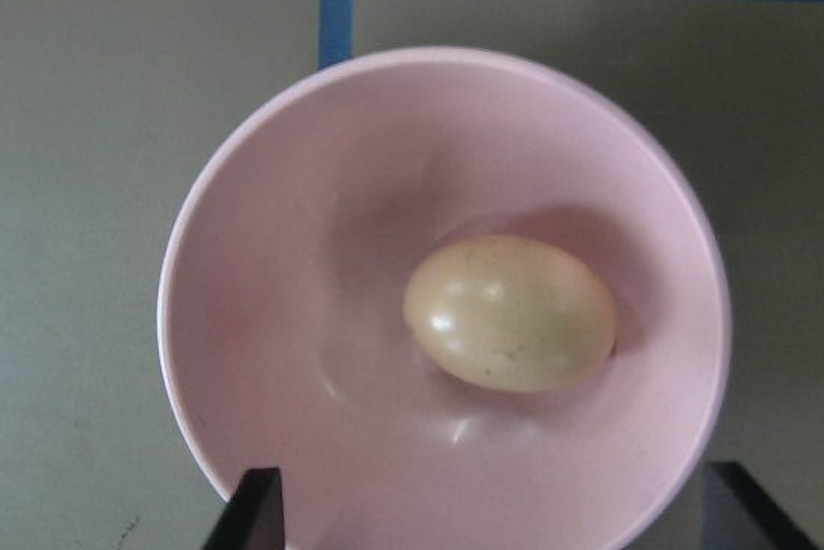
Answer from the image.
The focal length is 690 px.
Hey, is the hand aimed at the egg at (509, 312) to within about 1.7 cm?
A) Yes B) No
B)
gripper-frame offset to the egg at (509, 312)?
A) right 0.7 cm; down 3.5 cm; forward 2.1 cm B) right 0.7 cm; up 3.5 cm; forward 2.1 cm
B)
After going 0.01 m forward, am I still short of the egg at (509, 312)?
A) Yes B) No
A)
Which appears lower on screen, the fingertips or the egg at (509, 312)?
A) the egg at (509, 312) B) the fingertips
B)
